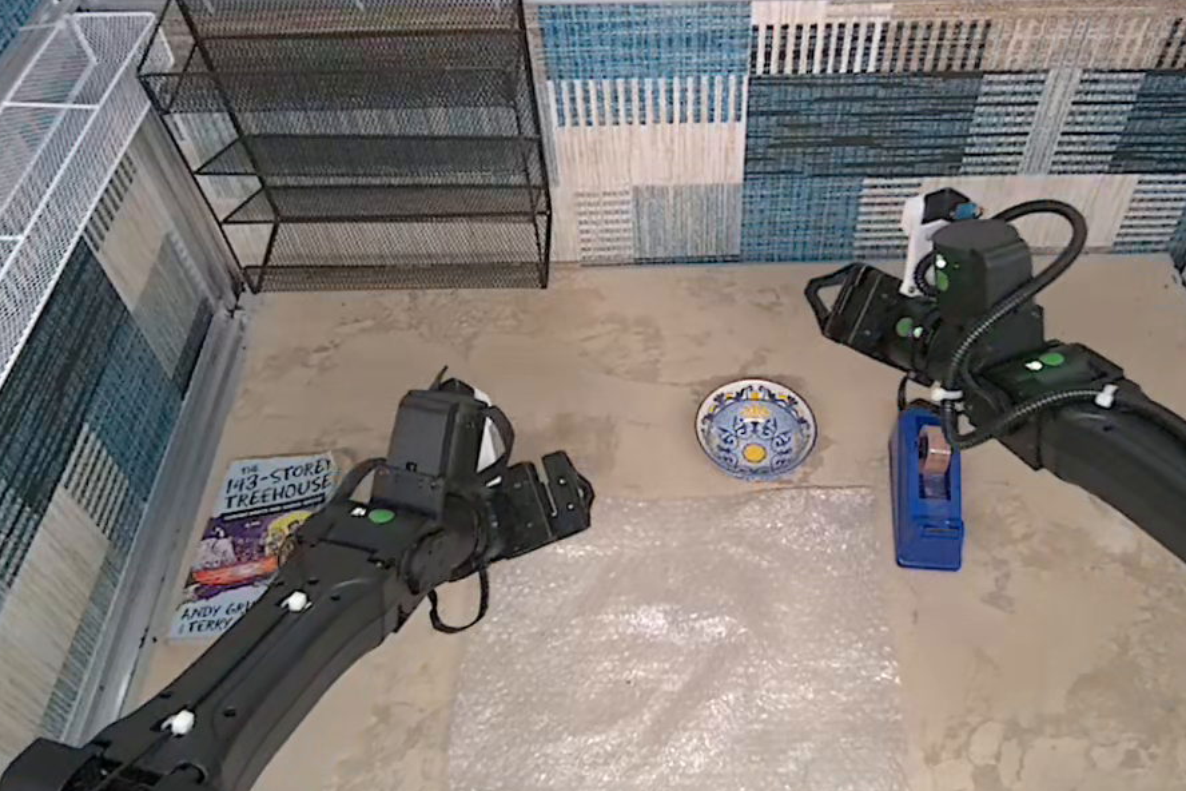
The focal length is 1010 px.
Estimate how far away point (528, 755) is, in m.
0.861
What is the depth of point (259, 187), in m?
1.130
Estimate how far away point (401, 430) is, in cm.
67.6
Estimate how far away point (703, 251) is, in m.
1.263
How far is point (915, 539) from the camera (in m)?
0.955
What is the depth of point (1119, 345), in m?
1.155
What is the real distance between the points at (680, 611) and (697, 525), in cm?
9.6
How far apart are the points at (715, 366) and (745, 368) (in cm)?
3.5
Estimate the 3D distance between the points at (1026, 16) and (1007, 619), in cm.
59.8
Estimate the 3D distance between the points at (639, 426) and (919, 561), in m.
0.321
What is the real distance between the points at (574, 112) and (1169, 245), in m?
0.754
